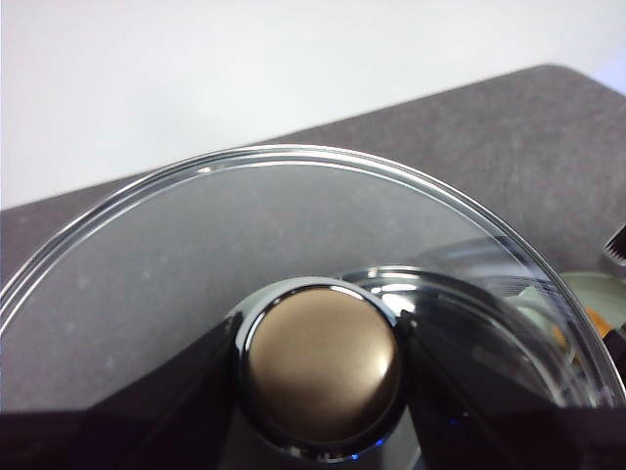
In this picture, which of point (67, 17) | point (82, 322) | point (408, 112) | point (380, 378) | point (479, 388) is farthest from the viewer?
point (408, 112)

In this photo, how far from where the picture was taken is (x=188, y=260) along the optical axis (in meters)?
0.517

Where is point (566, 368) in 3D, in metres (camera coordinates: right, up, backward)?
(0.090, -0.049, -0.163)

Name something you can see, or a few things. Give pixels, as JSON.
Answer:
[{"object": "glass lid", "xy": [245, 225]}]

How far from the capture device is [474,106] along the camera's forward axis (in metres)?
0.848

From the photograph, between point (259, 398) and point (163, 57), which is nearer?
point (259, 398)

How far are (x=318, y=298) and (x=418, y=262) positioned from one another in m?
0.093

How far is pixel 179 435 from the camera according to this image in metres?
0.084

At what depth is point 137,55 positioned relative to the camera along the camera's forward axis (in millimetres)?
627

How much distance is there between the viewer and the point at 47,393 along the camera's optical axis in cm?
45.0

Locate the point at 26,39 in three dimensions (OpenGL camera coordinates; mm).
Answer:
(-373, 249, -564)

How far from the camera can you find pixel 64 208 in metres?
0.693

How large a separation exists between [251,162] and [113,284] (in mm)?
412

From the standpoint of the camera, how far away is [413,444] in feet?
0.468

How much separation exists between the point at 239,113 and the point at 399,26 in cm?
31.2

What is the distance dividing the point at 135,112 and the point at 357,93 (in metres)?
0.379

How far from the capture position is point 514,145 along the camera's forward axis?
745mm

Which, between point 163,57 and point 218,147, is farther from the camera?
point 218,147
